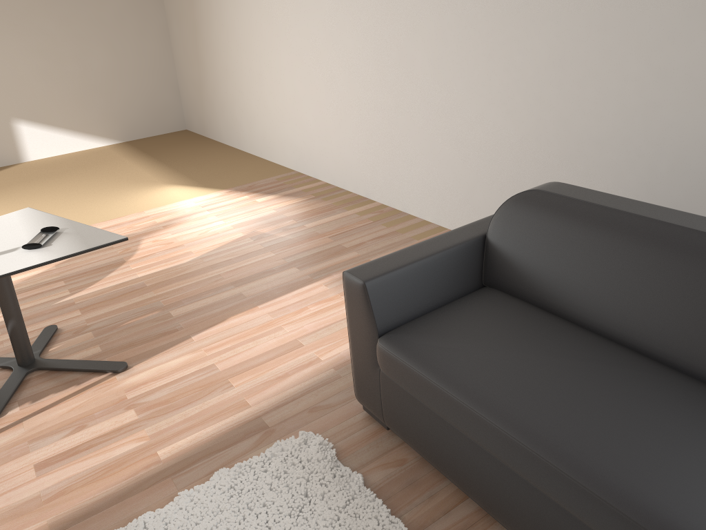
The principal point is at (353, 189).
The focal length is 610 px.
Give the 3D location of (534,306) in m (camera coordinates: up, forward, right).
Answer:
(-0.44, 2.28, 0.68)

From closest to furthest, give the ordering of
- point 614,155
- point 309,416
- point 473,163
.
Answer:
point 309,416 → point 614,155 → point 473,163

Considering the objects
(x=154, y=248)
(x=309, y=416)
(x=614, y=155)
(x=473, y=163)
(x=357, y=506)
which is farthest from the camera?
(x=154, y=248)

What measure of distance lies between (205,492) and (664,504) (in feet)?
4.87

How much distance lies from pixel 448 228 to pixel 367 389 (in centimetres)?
208

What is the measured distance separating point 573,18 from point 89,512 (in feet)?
9.86

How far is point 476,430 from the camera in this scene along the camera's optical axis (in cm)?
180

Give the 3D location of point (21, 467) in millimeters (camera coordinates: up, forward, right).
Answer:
(-1093, 2390, -1305)

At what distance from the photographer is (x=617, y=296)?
2022 mm

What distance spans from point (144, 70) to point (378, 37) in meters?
4.78

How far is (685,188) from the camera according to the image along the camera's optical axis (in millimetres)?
2802

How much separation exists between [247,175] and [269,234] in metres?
1.70

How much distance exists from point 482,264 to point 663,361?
796mm

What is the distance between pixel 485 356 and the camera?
2.01m

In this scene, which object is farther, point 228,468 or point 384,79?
point 384,79

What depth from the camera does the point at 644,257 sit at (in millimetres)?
1990

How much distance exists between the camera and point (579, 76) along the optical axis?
10.2 ft

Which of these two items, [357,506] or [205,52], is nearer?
[357,506]

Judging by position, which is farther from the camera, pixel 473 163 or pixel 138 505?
pixel 473 163

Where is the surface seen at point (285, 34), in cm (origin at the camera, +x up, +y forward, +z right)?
(143, 556, -62)

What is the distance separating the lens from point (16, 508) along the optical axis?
2193 mm

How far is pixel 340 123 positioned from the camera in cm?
515

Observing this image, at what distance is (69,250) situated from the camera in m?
2.65
